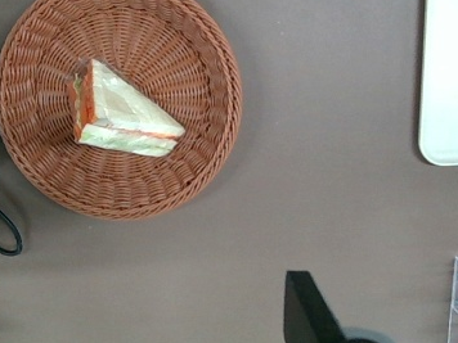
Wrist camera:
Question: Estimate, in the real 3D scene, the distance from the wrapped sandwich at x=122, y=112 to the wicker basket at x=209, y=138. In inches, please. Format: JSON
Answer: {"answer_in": 5}

